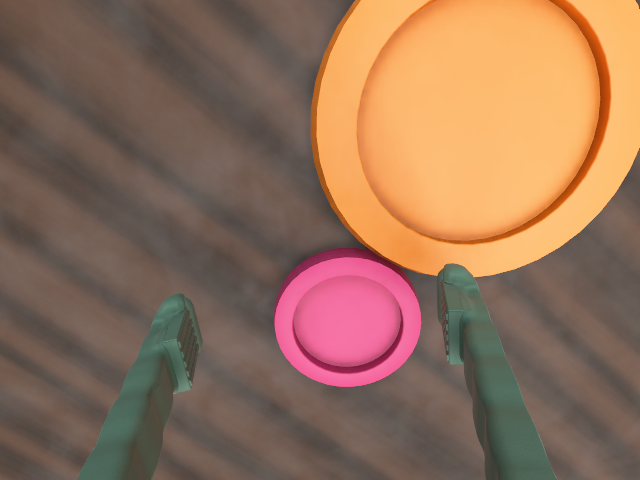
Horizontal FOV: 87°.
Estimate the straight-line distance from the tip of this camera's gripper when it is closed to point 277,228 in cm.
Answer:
5.9

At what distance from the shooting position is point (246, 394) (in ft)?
0.801

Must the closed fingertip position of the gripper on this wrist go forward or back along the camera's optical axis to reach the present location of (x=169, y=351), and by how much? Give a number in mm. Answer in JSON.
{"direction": "back", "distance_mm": 37}

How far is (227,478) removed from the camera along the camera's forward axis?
0.879ft

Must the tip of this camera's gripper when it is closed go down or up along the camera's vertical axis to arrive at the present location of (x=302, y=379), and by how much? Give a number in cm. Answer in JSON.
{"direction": "down", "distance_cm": 6.5}

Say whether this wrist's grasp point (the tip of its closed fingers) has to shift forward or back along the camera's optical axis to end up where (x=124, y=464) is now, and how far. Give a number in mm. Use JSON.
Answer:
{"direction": "back", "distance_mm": 88}

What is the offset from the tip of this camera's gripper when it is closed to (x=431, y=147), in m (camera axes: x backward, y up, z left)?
(-0.012, 0.085, -0.064)

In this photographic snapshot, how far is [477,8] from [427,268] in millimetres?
136

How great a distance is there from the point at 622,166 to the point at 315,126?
6.56 inches

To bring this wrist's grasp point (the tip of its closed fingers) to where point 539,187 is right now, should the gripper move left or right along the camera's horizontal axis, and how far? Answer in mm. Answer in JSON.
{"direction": "right", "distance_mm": 127}

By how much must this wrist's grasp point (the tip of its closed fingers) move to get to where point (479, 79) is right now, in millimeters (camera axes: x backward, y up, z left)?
(-2, 118, -85)

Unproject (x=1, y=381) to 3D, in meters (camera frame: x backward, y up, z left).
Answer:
(-0.243, -0.102, 0.230)

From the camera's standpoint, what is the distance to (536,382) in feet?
0.781

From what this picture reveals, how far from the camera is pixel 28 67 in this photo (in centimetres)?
18.3

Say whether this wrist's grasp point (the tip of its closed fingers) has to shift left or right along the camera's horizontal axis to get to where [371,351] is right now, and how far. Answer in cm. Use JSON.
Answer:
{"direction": "right", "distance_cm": 3.6}

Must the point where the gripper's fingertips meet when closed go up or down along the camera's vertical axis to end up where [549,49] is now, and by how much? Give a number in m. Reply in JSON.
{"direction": "up", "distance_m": 0.131}

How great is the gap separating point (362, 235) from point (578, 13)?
149 millimetres

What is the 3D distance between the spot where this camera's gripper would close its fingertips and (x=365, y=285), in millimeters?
48

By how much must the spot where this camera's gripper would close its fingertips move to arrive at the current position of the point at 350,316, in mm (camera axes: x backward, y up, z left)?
(-43, -15, -22)

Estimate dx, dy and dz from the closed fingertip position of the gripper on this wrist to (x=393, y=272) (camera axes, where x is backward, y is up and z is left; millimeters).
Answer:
(-28, 15, -46)
